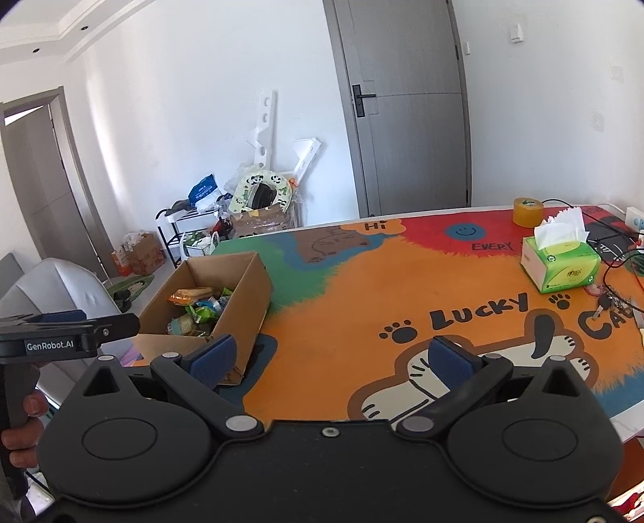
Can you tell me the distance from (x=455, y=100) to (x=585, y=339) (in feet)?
6.353

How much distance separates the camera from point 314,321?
46.4 cm

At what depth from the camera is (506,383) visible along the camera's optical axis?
75 mm

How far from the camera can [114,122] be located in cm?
188.2

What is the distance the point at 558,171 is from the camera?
0.893 metres

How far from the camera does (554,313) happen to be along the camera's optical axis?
14.39 inches

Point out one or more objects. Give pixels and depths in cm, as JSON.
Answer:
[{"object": "green tissue box", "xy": [559, 261], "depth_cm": 37.3}, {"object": "yellow tape roll", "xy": [527, 211], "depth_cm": 58.0}, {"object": "colourful table mat", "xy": [362, 305], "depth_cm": 47.8}, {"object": "open cardboard box", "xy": [245, 290], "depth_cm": 42.2}]

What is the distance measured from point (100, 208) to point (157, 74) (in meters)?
1.355

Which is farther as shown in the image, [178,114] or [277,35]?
[178,114]

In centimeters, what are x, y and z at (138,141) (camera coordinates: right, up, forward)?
(-160.3, 102.9, 198.0)

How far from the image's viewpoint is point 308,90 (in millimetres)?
1770

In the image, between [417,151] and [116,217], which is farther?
[116,217]

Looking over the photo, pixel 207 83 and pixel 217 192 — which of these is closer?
pixel 207 83

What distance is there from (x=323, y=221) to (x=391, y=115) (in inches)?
36.82

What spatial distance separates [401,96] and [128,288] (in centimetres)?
262.6

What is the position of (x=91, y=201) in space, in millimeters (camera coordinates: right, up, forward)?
(-2218, 586, 2095)

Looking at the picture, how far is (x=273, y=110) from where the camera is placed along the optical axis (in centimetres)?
182.8

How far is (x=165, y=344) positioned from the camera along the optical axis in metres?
0.331
